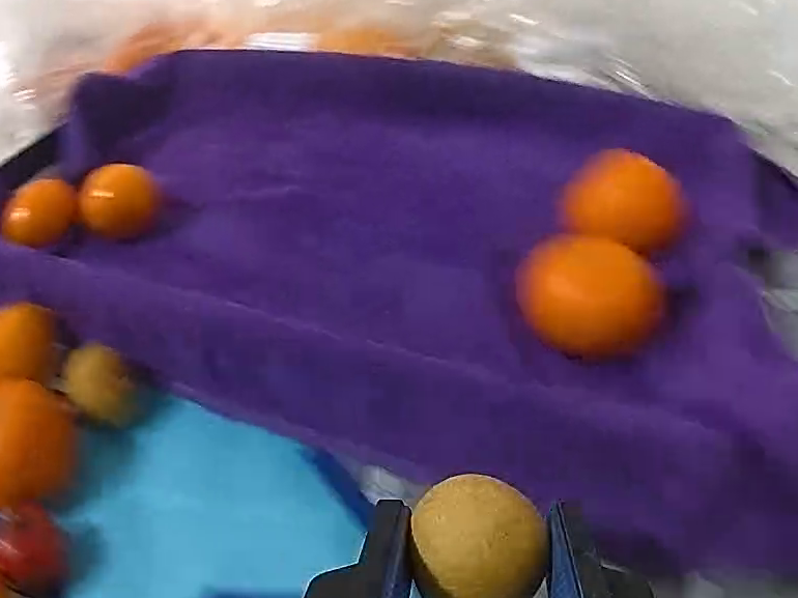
Operator: Turning the image 90 degrees clockwise, in which half would the round fruit near (590, 295) land, bottom or top? Format: JSON
Robot: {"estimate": "bottom"}
Operator: Which of the yellow fruit near (480, 539) or the round fruit near (590, 295) has the larger y coordinate if y increases upward in the image? Format: JSON
Robot: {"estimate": "the round fruit"}
